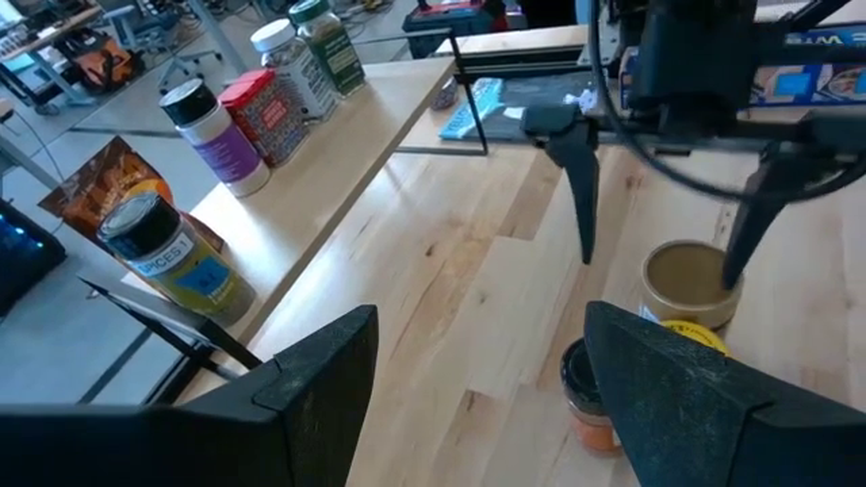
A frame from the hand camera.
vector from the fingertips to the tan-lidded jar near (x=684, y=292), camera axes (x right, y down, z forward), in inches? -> (5.8, 0.4, 6.6)
